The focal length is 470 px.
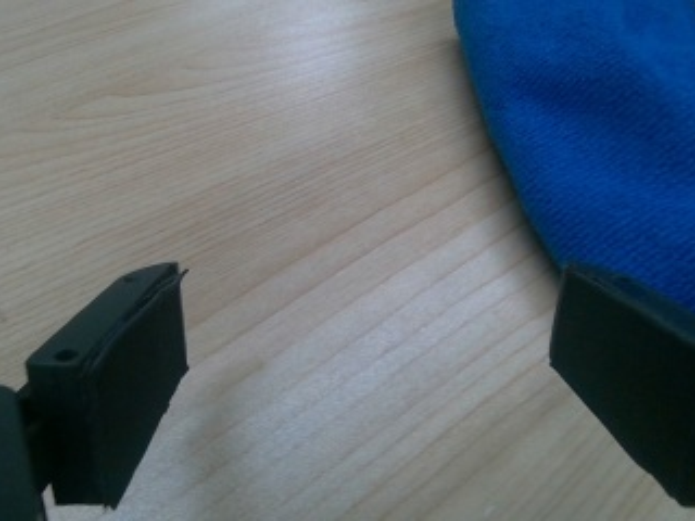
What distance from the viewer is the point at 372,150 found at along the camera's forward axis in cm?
17.1

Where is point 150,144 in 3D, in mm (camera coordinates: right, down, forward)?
(-71, -42, 165)

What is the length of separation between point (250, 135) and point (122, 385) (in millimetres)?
120

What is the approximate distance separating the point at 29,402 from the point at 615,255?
135mm

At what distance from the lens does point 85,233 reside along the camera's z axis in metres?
0.144

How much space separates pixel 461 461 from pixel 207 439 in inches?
2.52

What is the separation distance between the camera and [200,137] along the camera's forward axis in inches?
6.62

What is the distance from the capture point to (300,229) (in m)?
0.151

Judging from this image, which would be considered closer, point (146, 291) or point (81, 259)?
point (146, 291)

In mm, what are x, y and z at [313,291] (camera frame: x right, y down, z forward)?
(-10, 9, 140)

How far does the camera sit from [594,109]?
0.521 feet

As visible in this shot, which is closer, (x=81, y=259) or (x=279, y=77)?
(x=81, y=259)

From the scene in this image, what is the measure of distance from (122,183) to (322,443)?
0.107 meters

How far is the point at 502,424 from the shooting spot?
0.125 metres

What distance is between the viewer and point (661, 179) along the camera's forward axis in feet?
0.478

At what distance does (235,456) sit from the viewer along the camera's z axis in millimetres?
115

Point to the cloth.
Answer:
(639,140)

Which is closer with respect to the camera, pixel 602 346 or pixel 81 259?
pixel 602 346
